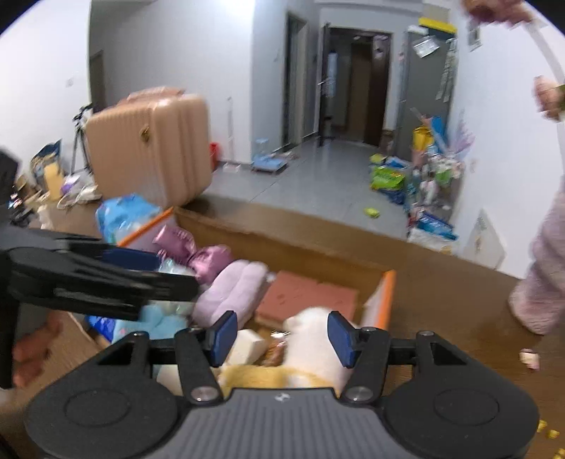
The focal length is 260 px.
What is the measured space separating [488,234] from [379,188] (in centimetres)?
165.1

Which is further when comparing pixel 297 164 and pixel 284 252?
pixel 297 164

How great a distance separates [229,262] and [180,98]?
1.111 feet

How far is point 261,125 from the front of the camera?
269.3 cm

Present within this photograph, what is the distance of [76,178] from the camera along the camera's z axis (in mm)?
1298

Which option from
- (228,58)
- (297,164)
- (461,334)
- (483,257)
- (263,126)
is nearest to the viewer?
(461,334)

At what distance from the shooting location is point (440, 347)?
0.076m

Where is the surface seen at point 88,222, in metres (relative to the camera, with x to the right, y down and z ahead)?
(-0.460, -0.077, 0.491)

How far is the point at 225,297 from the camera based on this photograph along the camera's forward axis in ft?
0.940

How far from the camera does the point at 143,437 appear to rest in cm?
3.8

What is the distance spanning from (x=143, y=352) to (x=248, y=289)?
0.225 m

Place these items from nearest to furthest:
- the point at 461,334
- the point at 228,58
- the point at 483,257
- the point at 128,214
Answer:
the point at 461,334, the point at 128,214, the point at 483,257, the point at 228,58

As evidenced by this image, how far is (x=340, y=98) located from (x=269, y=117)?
69.16 inches

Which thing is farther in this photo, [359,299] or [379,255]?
[379,255]

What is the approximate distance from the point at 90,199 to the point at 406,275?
0.774 metres

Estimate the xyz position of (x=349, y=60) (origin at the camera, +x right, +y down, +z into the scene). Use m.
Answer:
(1.053, -3.148, 3.286)

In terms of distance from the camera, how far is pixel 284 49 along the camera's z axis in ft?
8.278

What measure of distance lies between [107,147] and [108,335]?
424mm

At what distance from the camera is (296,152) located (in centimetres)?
340.4

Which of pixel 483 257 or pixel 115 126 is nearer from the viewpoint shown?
pixel 115 126

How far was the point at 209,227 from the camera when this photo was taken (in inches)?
14.35

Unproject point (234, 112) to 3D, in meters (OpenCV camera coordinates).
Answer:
(-0.516, -1.503, 2.443)

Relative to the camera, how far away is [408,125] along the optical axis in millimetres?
2232
